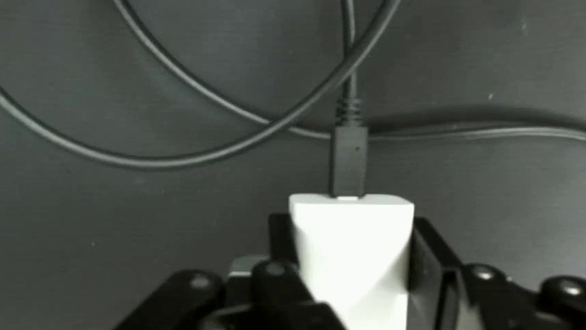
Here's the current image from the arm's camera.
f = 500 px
deeper of the spot at (280, 87) and the plug located at (352, 258) ... the spot at (280, 87)
camera range to the spot at (364, 276) ... 15.5 centimeters
farther target (the spot at (514, 320), the spot at (459, 66)) ... the spot at (459, 66)
the spot at (258, 9) z-depth ... 20.4 centimeters
the spot at (3, 51) depth from viewpoint ... 21.8 centimeters
range to the spot at (531, 34) ... 20.3 centimeters
